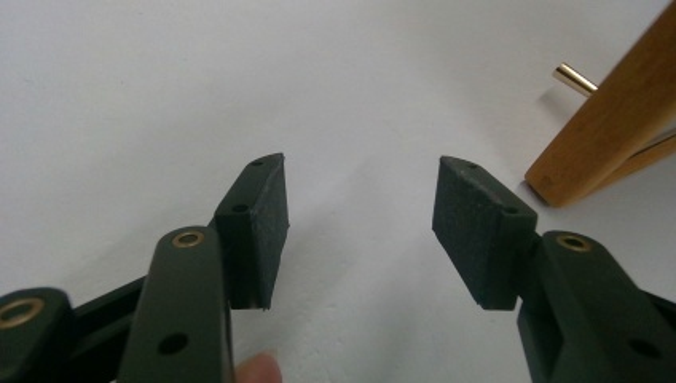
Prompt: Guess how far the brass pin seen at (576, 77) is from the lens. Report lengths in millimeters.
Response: 185 millimeters

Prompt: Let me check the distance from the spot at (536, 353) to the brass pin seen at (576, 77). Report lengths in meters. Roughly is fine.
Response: 0.18 meters

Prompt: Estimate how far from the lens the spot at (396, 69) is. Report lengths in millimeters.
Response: 183 millimeters

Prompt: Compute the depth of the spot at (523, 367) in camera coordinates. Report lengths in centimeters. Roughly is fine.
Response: 12 centimeters

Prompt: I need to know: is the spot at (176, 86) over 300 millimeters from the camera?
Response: nope

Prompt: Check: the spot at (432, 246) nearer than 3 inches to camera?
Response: nope

